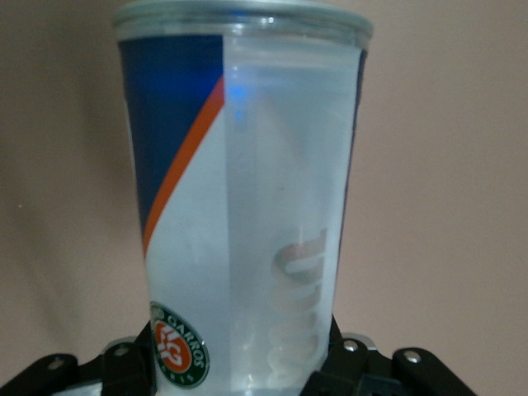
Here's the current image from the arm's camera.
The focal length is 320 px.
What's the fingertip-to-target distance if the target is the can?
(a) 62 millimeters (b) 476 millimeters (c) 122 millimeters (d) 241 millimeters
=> (c) 122 millimeters
